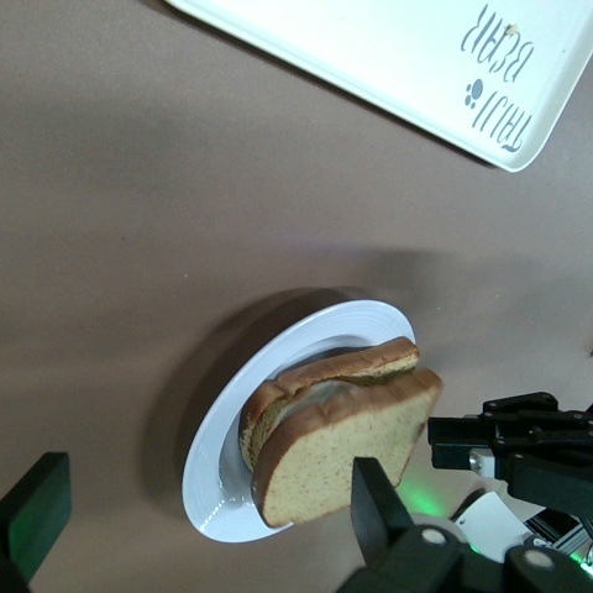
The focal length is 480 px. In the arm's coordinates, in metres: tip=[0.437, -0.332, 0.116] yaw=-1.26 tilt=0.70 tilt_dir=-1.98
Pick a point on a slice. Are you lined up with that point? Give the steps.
Slice: at (337, 451)
Where the gripper would land if it went straight down: (96, 321)
Error right in the picture ≈ 0.122 m
Error up in the picture ≈ -0.113 m
Picture right, in the arm's axes = (cos(yaw), sin(yaw)) = (cos(-1.26), sin(-1.26)) = (0.306, -0.952)
Picture up, in the arm's axes = (-sin(yaw), cos(yaw)) = (0.952, 0.306)
Move = error right * picture right + error up * picture up = 0.122 * (0.306, -0.952) + (-0.113) * (0.952, 0.306) = (-0.070, -0.151) m
Target = tip + move = (0.437, -0.332) + (-0.070, -0.151) = (0.367, -0.483) m
Distance to move = sqrt((-0.070)^2 + (-0.151)^2) = 0.166 m
Lined up (within 0.02 m)? 0.166 >= 0.02, so no
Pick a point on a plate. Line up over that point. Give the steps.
Plate: at (213, 483)
Where the gripper would land if it went straight down: (96, 321)
Error right in the picture ≈ 0.050 m
Error up in the picture ≈ -0.141 m
Picture right, in the arm's axes = (cos(yaw), sin(yaw)) = (cos(-1.26), sin(-1.26)) = (0.306, -0.952)
Picture up, in the arm's axes = (-sin(yaw), cos(yaw)) = (0.952, 0.306)
Move = error right * picture right + error up * picture up = 0.050 * (0.306, -0.952) + (-0.141) * (0.952, 0.306) = (-0.119, -0.091) m
Target = tip + move = (0.437, -0.332) + (-0.119, -0.091) = (0.318, -0.423) m
Distance to move = sqrt((-0.119)^2 + (-0.091)^2) = 0.150 m
Already lined up (within 0.02 m)? 0.150 >= 0.02, so no
